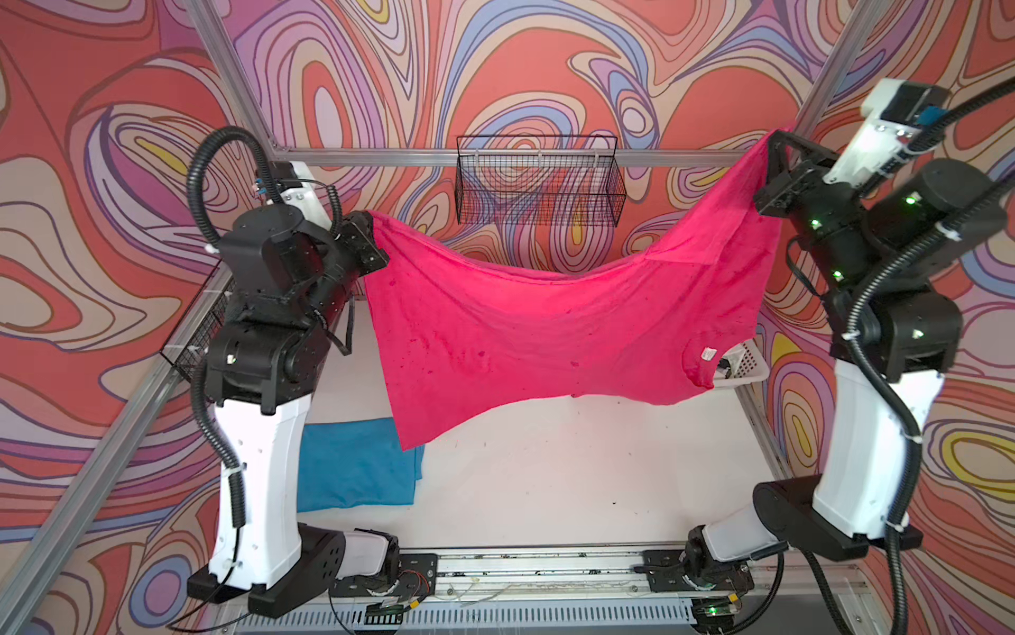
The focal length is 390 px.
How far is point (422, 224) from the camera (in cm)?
109.0
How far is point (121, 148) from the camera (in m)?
0.567
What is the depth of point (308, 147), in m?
0.912
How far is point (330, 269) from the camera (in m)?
0.415
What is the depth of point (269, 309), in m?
0.362
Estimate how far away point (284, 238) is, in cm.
33.0
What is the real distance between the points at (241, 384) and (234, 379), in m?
0.007
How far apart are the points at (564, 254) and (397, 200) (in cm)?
49.9
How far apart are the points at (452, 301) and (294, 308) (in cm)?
30.9
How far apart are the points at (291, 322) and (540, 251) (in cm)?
88.5
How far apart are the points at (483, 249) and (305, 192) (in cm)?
74.8
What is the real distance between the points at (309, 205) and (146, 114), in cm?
43.5
